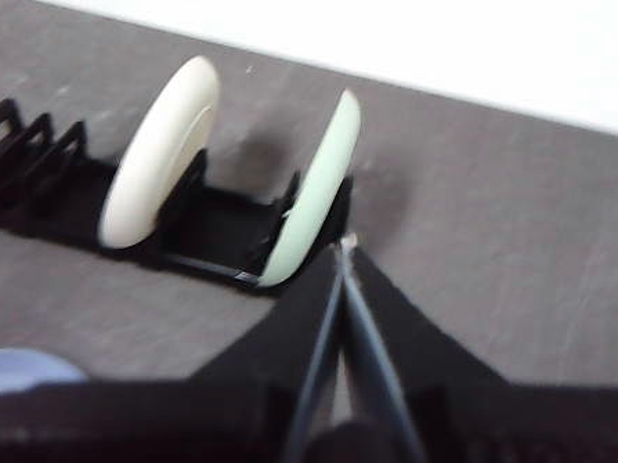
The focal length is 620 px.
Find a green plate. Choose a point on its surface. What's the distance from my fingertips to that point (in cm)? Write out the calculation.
Where the fingertips would meet: pixel (345, 261), depth: about 13.4 cm
Green plate: pixel (314, 187), depth: about 49.4 cm
Ahead = object depth - fingertip depth = 49.4 - 13.4 = 36.0 cm
Right of the fingertips: about -2.5 cm
Down from the fingertips: about 1.0 cm
Total distance = sqrt(ahead^2 + right^2 + down^2) = sqrt(36.0^2 + (-2.5)^2 + 1.0^2) = 36.1 cm
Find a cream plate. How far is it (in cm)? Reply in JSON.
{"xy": [162, 149], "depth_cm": 51.8}
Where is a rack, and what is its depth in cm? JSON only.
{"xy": [58, 178], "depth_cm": 66.8}
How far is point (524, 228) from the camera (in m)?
0.711
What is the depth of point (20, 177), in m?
0.621
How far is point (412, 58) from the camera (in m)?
0.893
